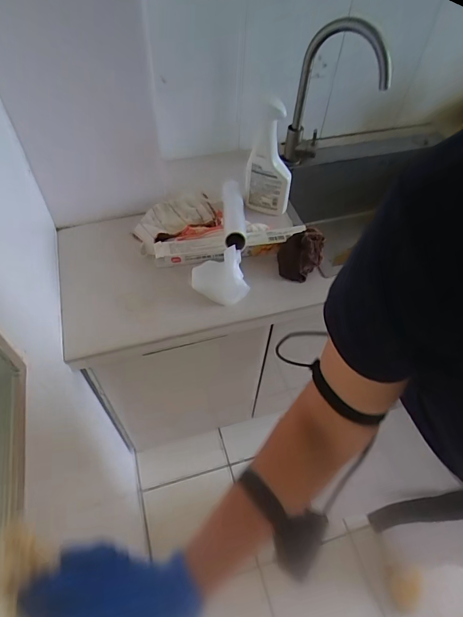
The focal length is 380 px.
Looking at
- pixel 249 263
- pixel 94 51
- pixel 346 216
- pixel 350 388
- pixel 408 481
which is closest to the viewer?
pixel 350 388

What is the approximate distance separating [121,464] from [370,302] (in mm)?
1152

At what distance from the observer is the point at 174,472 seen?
4.657 ft

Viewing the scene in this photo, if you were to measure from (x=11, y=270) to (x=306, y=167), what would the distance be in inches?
31.22

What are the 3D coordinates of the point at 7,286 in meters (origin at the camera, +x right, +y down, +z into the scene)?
(-0.517, -0.050, 0.886)

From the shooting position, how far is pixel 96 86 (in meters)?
0.77

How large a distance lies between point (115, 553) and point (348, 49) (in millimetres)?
1089

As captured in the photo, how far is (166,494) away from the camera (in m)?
1.29

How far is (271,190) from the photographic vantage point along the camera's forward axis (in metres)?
0.87

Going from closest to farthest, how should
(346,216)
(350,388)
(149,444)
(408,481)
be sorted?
1. (350,388)
2. (408,481)
3. (346,216)
4. (149,444)

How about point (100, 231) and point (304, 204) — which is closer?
point (100, 231)

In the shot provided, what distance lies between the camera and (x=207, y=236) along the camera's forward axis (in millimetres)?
821

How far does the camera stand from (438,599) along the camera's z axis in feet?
4.11

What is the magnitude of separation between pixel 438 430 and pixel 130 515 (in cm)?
121.4

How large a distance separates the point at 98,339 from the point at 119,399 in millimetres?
630

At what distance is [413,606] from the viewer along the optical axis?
125.4 centimetres

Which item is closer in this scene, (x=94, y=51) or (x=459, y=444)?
(x=459, y=444)

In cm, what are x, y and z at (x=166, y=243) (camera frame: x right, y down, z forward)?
(-13.6, -13.6, 80.0)

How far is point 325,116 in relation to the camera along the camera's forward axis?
3.481ft

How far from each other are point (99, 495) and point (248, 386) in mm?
596

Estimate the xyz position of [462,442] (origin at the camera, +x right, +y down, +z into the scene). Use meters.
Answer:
(0.230, 0.134, 0.383)

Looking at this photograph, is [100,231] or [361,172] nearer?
[100,231]

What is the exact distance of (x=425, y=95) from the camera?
3.579 ft
